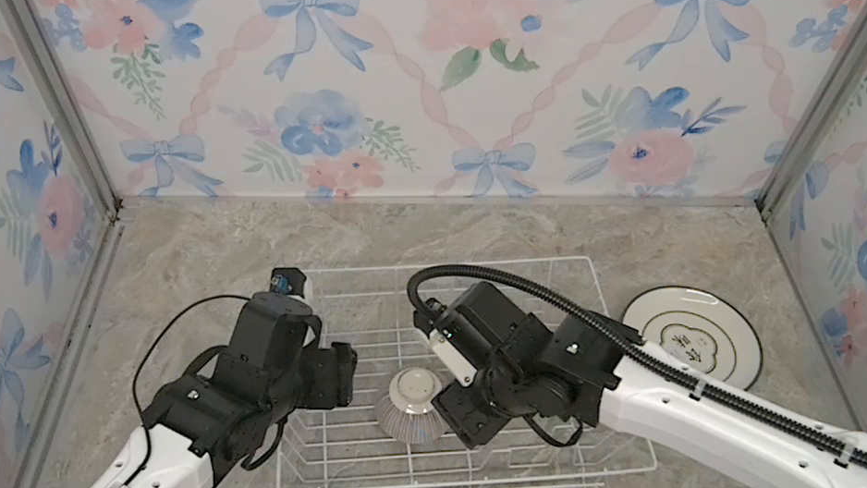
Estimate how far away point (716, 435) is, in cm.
48.3
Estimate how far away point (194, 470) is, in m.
0.514
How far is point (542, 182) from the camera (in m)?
1.248
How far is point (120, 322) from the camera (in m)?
1.072
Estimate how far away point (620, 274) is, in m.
1.133
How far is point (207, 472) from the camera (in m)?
0.531
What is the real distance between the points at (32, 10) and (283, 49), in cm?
34.8
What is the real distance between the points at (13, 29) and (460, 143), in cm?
68.8
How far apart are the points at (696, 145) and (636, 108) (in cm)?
14.6
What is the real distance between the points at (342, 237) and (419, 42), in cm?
34.6
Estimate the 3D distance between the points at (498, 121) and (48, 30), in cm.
69.6
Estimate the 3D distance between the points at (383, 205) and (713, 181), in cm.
59.3
